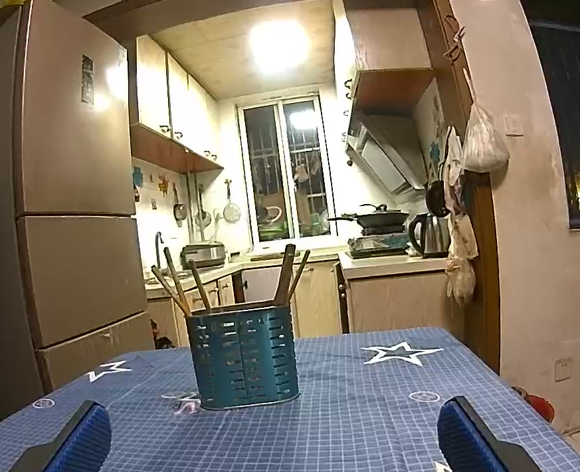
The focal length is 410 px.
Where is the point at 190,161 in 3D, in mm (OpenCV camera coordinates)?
(-776, -598, 3134)

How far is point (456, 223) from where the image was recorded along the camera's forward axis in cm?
152.4

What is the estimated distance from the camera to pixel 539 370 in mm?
1369

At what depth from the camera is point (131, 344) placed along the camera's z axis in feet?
4.128

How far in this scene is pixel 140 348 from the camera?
1302mm

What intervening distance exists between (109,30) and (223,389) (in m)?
1.849

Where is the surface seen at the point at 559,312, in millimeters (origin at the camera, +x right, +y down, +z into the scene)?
(1085, 273, 1363)

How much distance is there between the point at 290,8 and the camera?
2.221 m

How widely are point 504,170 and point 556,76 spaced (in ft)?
1.945

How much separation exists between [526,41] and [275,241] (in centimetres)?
280.8

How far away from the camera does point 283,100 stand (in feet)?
12.203

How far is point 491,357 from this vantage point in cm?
142.4

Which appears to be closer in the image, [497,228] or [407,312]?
[497,228]

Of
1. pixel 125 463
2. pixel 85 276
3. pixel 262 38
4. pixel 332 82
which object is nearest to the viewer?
pixel 125 463

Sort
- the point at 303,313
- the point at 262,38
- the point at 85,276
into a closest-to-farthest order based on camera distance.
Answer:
the point at 85,276 < the point at 262,38 < the point at 303,313

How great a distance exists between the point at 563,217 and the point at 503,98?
0.517m

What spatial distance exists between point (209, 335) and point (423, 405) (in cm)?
29.9

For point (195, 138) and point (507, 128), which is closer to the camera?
point (507, 128)

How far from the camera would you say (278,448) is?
1.342ft

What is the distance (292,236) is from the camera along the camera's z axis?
3784 mm

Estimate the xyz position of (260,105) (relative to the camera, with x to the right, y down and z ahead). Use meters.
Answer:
(-0.266, -1.241, 3.746)

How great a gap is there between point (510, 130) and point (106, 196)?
1477 mm

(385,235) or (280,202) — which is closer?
(385,235)
